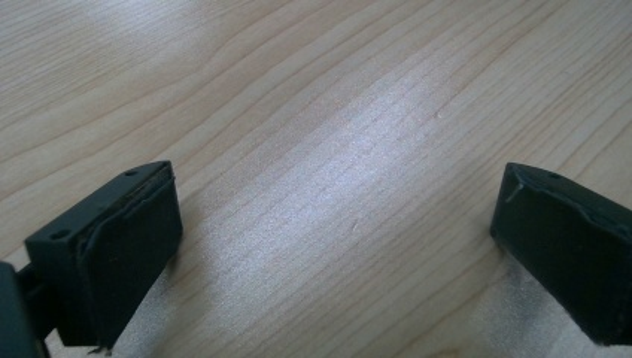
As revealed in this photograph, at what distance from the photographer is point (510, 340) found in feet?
0.28

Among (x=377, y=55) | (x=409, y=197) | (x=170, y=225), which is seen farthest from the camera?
(x=377, y=55)

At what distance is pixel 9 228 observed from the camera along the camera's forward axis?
0.314 ft

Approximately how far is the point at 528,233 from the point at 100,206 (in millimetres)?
92

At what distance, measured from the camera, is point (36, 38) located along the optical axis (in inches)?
4.90

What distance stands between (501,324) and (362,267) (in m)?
0.04

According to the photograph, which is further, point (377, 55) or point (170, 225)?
point (377, 55)

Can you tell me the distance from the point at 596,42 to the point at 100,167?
0.19 m

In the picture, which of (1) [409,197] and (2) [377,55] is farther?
(2) [377,55]

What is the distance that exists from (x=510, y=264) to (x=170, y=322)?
0.321ft

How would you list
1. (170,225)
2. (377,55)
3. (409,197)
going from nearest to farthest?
1. (170,225)
2. (409,197)
3. (377,55)

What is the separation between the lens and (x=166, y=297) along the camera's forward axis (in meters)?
0.09

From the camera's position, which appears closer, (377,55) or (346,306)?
(346,306)

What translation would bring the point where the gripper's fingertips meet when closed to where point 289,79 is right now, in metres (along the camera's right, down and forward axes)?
(-0.020, -0.039, 0.008)

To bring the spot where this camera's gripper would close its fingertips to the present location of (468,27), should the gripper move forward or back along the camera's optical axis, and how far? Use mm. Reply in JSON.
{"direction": "forward", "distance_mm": 20}

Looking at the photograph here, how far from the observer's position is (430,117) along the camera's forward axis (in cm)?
11.4

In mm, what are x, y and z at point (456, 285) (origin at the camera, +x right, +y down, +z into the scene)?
(40, 30, 92)

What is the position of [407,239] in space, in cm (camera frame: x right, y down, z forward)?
(2.7, 1.8, 9.7)

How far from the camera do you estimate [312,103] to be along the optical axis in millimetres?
115

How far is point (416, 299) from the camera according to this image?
0.297 feet

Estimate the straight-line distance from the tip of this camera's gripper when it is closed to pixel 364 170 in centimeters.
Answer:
1.0

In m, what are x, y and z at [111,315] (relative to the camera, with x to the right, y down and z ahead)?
(-0.039, 0.026, 0.061)

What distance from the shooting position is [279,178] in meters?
0.10

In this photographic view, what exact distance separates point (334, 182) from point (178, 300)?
0.06 m

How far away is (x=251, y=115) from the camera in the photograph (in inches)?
4.45

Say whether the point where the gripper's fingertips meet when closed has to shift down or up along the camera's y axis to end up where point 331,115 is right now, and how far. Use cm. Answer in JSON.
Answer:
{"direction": "up", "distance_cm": 2.4}

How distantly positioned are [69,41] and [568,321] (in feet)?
0.63
